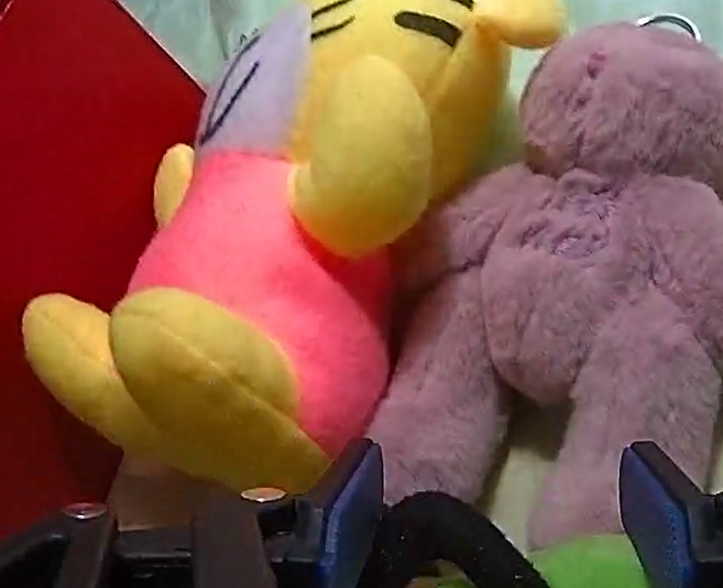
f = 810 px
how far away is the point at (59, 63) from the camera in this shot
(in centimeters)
Approximately 25.4 centimeters.
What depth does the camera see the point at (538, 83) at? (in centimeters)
About 20.9 centimeters from the camera.
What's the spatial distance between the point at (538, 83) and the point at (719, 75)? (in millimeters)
That's roughly 48 millimeters.
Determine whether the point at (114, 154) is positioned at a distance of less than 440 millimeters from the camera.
Yes.
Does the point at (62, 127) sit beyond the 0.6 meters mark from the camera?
No.
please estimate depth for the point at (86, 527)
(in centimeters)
It's about 8.9 centimeters away.
